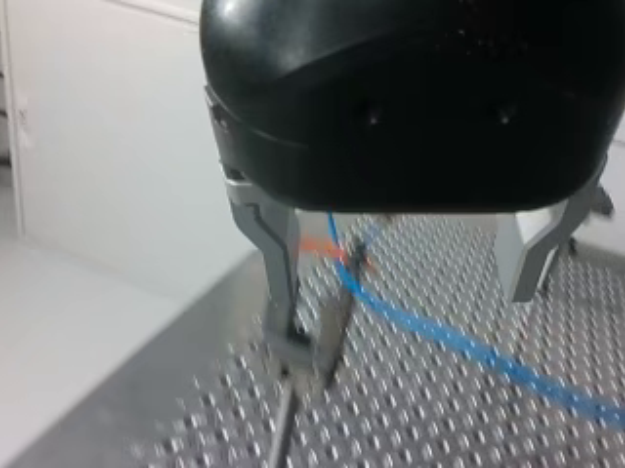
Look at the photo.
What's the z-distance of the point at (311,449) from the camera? It's roughly 34.2 cm from the lens.
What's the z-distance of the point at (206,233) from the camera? It's roughly 149.5 cm from the lens.
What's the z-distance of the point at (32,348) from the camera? It's roughly 138.3 cm from the lens.
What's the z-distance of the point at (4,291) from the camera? It's roughly 154.1 cm from the lens.
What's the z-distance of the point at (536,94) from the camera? It's roughly 7.9 cm from the lens.
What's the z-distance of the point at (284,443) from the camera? It's roughly 25.1 cm from the lens.
